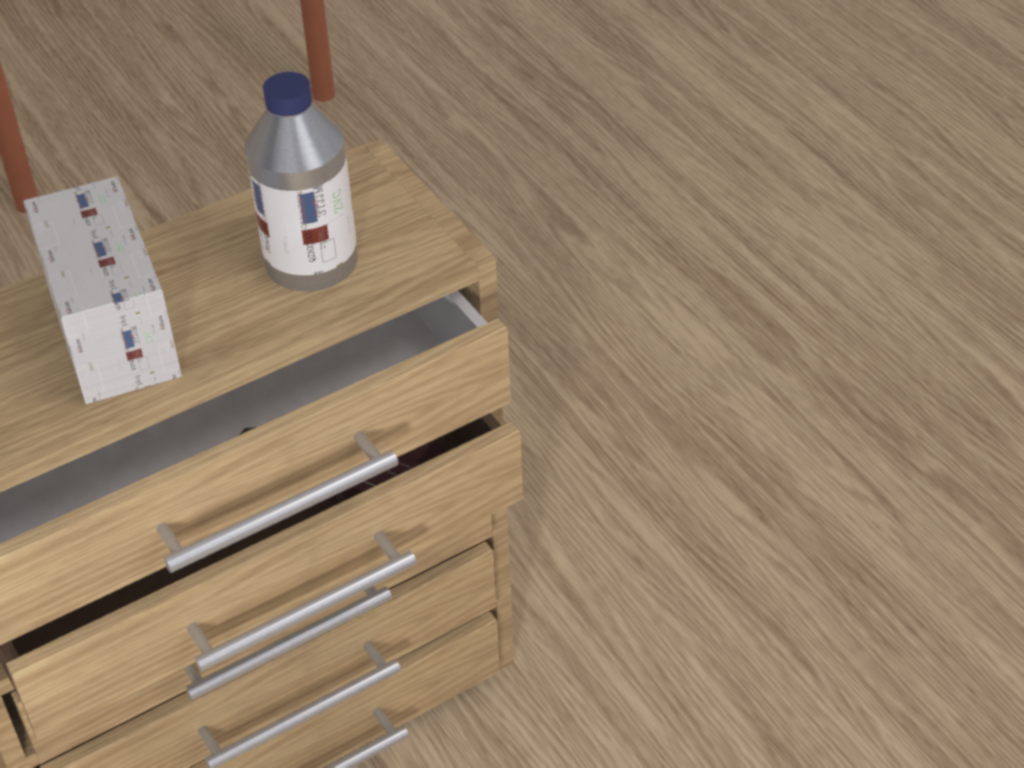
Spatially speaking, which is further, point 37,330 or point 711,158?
point 711,158

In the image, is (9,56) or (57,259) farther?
(9,56)

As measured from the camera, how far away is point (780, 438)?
1.740 metres

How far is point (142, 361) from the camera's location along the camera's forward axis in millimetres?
1129

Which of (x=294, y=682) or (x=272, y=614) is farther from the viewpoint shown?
(x=294, y=682)

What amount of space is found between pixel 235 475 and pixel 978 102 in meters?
1.280

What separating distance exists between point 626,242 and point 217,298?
0.822 meters

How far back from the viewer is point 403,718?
1496 mm

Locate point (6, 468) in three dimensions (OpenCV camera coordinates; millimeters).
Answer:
(-313, 52, 1099)

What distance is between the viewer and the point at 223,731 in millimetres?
1366

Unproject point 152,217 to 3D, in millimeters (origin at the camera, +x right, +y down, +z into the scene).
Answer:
(-406, -188, 2004)

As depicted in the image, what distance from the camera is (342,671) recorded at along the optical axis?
1405 millimetres

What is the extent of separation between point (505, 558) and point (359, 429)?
0.313 metres

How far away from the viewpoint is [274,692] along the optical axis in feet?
4.500

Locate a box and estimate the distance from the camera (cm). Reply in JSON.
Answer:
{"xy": [103, 289], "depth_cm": 109.8}

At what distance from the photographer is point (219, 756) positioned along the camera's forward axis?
1327 mm

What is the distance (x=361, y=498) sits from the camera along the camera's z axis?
1.217 m

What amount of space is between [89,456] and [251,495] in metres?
0.140
